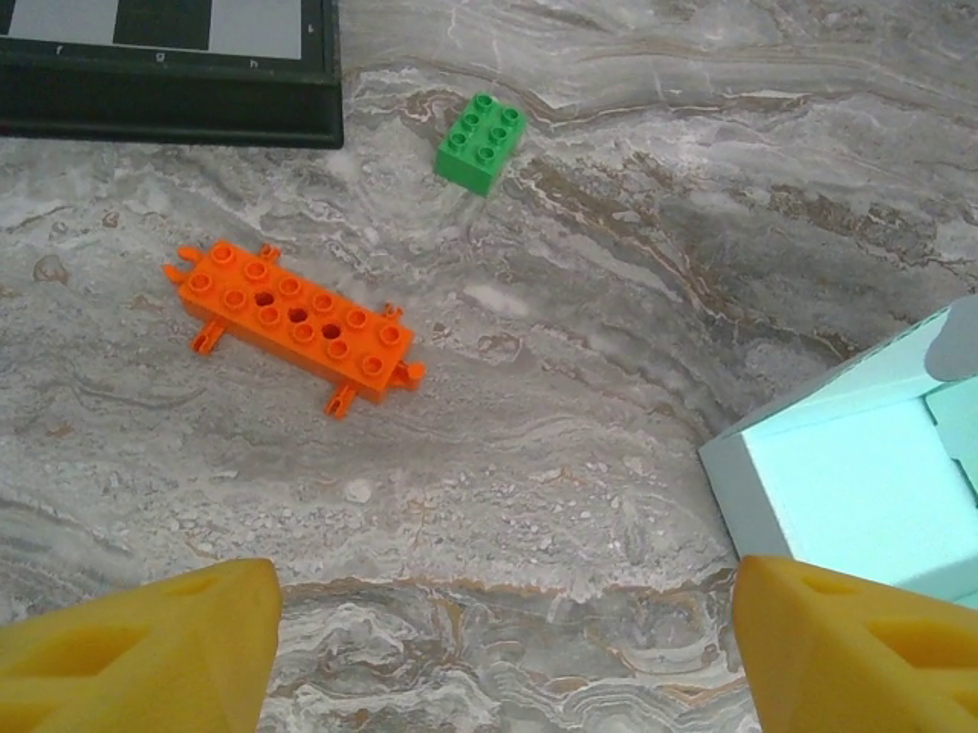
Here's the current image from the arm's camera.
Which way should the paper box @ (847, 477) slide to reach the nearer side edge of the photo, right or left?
right
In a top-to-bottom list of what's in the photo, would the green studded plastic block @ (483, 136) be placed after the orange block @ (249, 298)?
no
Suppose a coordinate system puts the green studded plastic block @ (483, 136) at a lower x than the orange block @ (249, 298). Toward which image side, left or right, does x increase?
left
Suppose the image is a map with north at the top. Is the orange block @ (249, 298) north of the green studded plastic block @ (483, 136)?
no
